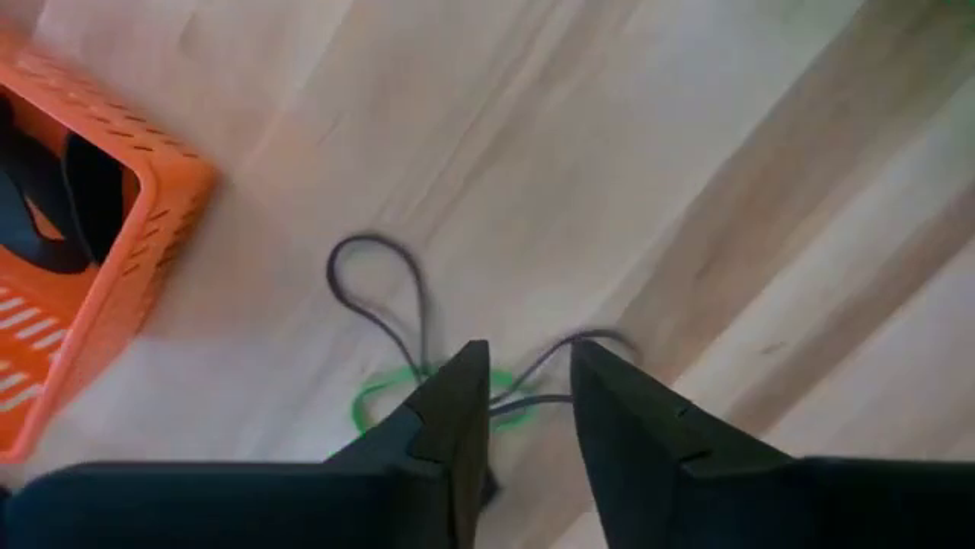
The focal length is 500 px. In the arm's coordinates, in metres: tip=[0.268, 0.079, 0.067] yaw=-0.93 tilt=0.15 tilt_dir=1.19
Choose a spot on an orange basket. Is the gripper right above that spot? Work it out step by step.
Orange basket: at (49, 317)
Where the gripper would land: (534, 282)
Error right in the picture ≈ -0.190 m
Error up in the picture ≈ -0.013 m
Picture right, in the arm's axes = (cos(yaw), sin(yaw)) = (cos(-0.93), sin(-0.93)) = (0.598, -0.802)
Picture up, in the arm's axes = (-sin(yaw), cos(yaw)) = (0.802, 0.598)
Move = error right × picture right + error up × picture up = -0.190 × (0.598, -0.802) + (-0.013) × (0.802, 0.598) = (-0.124, 0.145) m
Target = tip + move = (0.268, 0.079) + (-0.124, 0.145) = (0.144, 0.224) m
Distance to move = √((-0.124)² + 0.145²) = 0.191 m
Lined up (within 0.02 m)? 0.191 ≥ 0.02, so no
